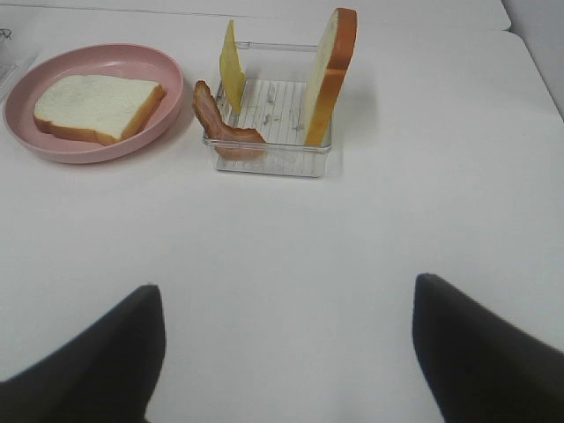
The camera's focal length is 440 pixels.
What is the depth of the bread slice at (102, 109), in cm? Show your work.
Physical size ≈ 12.9 cm
Edge pixels: (36, 102), (149, 115)
Apparent size = sqrt((149 - 36)^2 + (115 - 102)^2) = 114 px
Distance from the camera = focal length * physical size / apparent size = 440 * 12.9 / 114 = 49.8 cm
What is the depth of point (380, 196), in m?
0.460
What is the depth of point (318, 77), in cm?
45.9
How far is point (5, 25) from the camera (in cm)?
67.5
